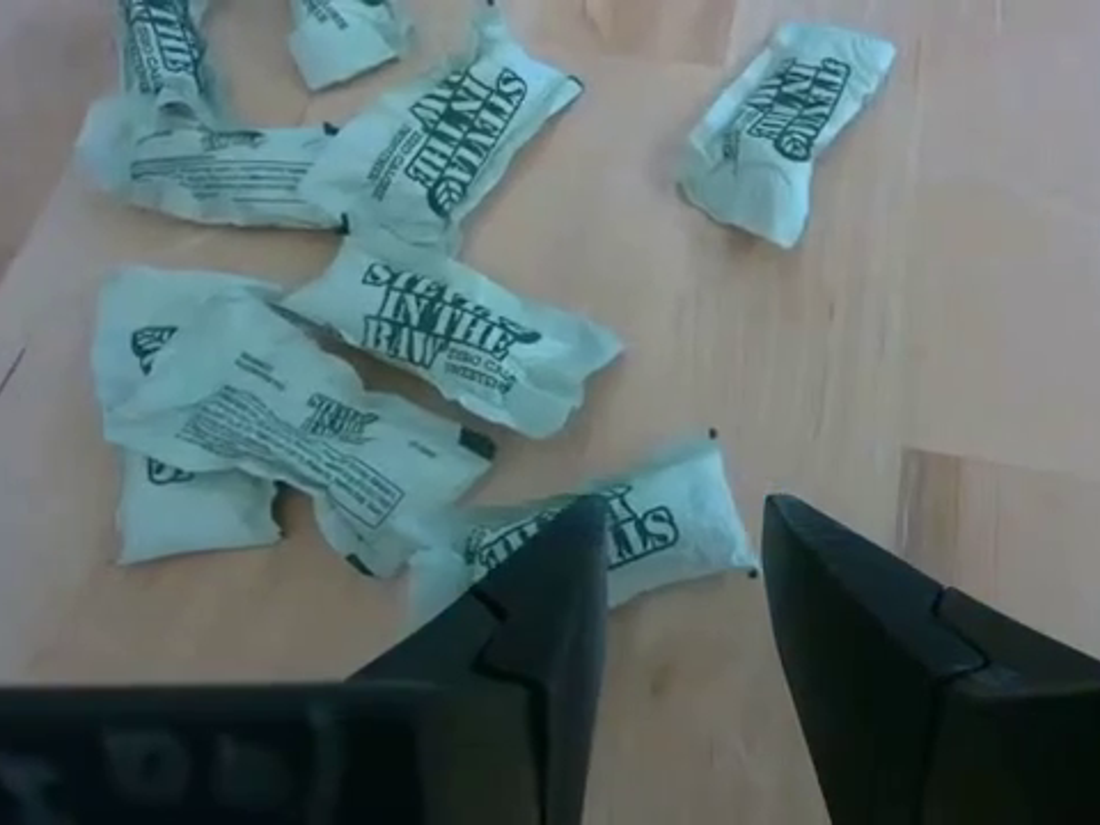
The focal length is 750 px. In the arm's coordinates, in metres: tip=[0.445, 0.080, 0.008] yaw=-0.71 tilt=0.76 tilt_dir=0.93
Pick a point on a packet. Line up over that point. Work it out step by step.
Packet: at (764, 134)
Going straight down, the gripper lands at: (701, 552)
Offset right in the picture ≈ 0.015 m
Offset up in the picture ≈ 0.080 m
Picture right, in the arm's axes = (cos(yaw), sin(yaw)) = (cos(-0.71), sin(-0.71)) = (0.758, -0.652)
Picture up, in the arm's axes = (-sin(yaw), cos(yaw)) = (0.652, 0.758)
Move = offset right × picture right + offset up × picture up = 0.015 × (0.758, -0.652) + 0.080 × (0.652, 0.758) = (0.064, 0.051) m
Target = tip + move = (0.445, 0.080) + (0.064, 0.051) = (0.509, 0.131) m
Length of the move = √(0.064² + 0.051²) = 0.082 m
Already lined up (within 0.02 m)? 0.082 ≥ 0.02, so no
